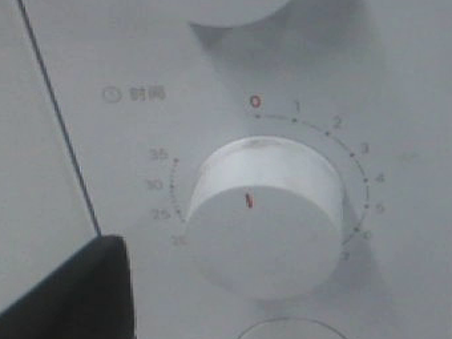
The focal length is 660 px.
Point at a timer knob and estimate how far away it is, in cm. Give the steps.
Location: (269, 221)
Opposite edges: (264, 137), (264, 301)
Span in pixels = 301 - 137 = 164 px
Real span: about 3.9 cm
Distance = focal length * real span / span in pixels = 660 * 3.9 / 164 = 15.7 cm
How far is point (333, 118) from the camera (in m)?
0.148
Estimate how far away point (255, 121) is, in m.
0.149
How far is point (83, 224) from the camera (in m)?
0.167
